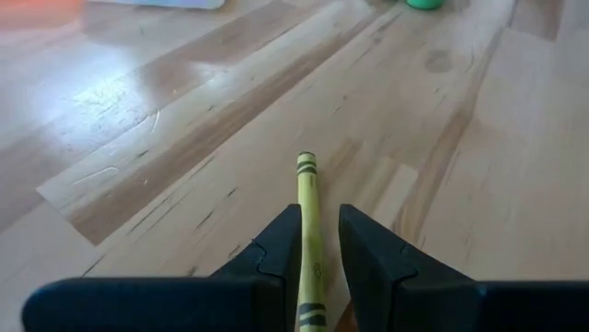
Work out how far pixel x=436, y=206 is from the camera's viewpoint. Measure in inches.
=> The camera is 5.4 inches from pixel x=436, y=206.
Camera-to-pixel x=109, y=53 range? Measure in inches.
=> The camera is 7.6 inches from pixel x=109, y=53.
Camera-wise, the yellow crayon @ x=309, y=234 or pixel x=87, y=116, which is closer?
=> Pretty sure it's the yellow crayon @ x=309, y=234.
What is the distance between the yellow crayon @ x=309, y=234 and pixel x=31, y=129, measured point to point? Measure in inches.
=> My estimate is 5.8 inches.
